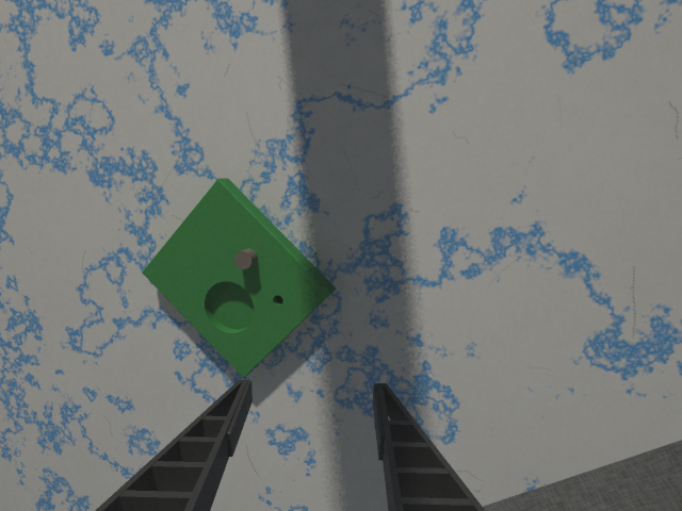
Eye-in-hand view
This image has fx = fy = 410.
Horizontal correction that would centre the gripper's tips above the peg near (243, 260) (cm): 6.1
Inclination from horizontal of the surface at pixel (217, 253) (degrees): 0
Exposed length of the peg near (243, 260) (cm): 0.7
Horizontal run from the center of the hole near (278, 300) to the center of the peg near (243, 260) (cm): 2.5
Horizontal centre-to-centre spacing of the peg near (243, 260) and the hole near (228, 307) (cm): 2.8
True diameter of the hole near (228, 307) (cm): 2.7
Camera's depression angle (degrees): 74
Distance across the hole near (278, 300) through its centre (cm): 0.5
